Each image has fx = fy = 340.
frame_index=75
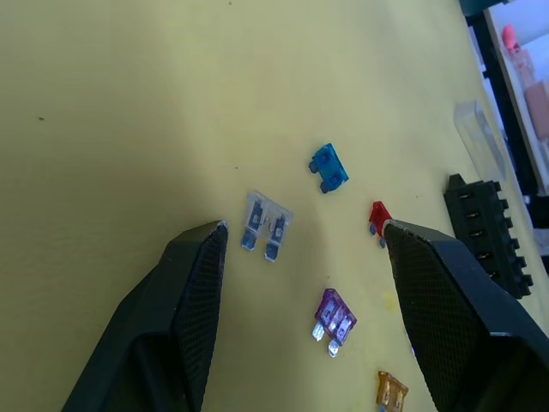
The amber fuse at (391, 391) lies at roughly 13.5 cm from the camera.
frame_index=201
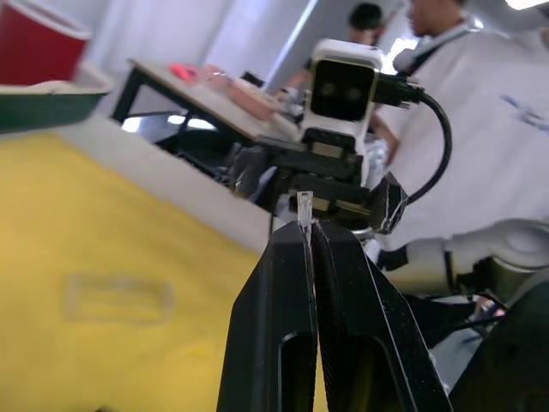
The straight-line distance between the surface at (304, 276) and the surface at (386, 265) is 34.9 cm.
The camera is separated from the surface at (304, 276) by 6.5 cm.
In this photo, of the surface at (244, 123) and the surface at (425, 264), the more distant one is the surface at (244, 123).
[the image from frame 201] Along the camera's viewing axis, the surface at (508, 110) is 76.0 cm out.
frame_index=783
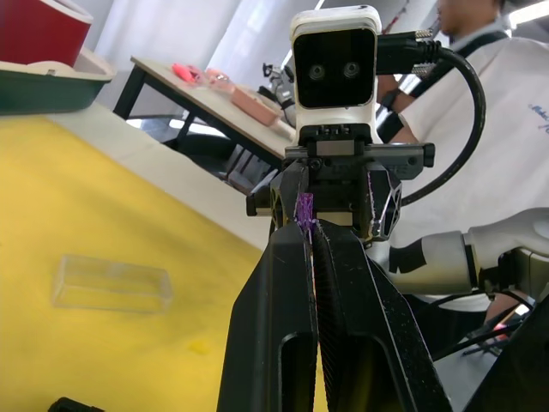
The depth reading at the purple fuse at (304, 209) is 10.3 cm.
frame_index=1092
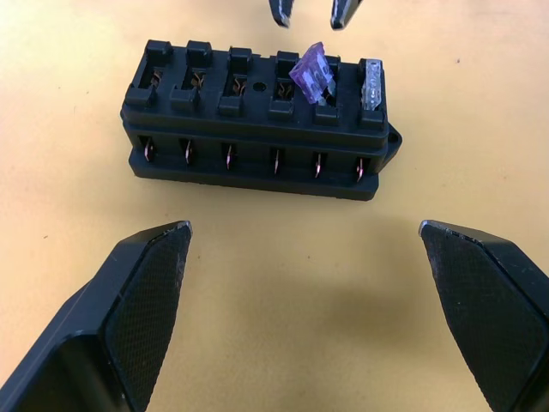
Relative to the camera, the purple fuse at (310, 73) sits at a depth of 10.7 cm.
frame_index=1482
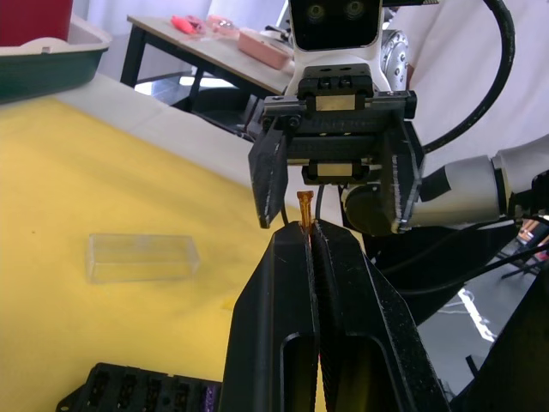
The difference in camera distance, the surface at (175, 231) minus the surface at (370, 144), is 18.9 cm.
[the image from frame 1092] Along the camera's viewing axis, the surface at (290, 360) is 9.9 cm out.
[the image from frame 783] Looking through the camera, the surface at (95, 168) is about 44.8 cm away.
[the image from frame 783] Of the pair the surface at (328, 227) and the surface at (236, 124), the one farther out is the surface at (236, 124).
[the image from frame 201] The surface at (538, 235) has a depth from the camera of 30.2 cm.
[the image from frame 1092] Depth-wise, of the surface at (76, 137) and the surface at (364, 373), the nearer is the surface at (364, 373).
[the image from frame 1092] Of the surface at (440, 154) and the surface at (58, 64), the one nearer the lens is the surface at (440, 154).
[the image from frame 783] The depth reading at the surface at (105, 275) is 29.9 cm.
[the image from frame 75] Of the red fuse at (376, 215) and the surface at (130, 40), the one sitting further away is the red fuse at (376, 215).
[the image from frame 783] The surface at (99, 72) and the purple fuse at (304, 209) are 58.5 cm apart.
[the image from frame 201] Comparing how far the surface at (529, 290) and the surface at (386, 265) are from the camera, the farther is the surface at (386, 265).
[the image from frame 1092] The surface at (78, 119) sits 14.1 cm from the camera.
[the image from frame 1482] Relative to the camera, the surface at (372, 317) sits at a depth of 6.0 cm.
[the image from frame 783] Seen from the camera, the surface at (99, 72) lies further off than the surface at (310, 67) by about 39.0 cm.
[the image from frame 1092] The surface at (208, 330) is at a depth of 10.2 cm.
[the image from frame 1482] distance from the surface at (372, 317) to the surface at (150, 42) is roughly 120.4 cm
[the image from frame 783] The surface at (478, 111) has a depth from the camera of 18.4 cm.
